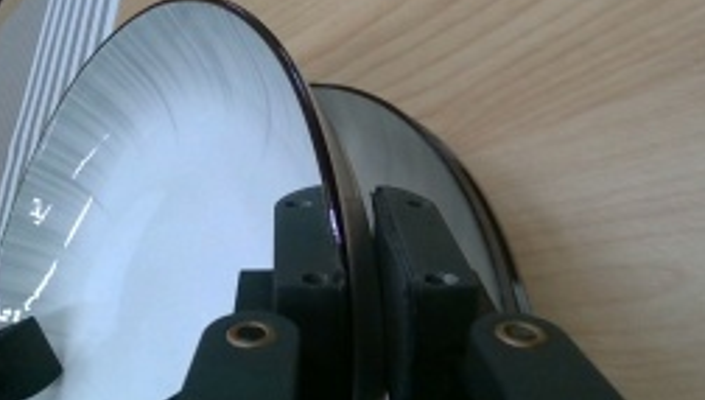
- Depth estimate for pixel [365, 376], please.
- 0.080 m
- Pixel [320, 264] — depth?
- 0.081 m
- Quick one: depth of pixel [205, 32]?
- 0.157 m
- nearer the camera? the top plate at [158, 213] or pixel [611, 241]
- pixel [611, 241]
